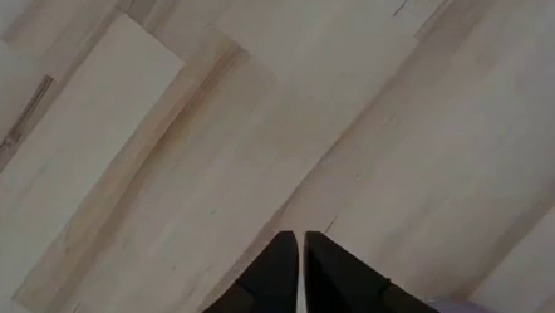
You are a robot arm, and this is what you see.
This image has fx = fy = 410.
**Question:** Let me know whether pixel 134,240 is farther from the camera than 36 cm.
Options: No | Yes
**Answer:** No

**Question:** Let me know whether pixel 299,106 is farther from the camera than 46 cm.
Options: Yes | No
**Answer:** No

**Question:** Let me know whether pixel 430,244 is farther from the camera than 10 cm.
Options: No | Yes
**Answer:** Yes

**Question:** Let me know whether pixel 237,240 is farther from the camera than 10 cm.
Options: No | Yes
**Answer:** Yes

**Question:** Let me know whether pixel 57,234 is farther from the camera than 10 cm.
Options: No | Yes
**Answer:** Yes

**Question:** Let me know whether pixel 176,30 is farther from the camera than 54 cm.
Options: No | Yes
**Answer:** No

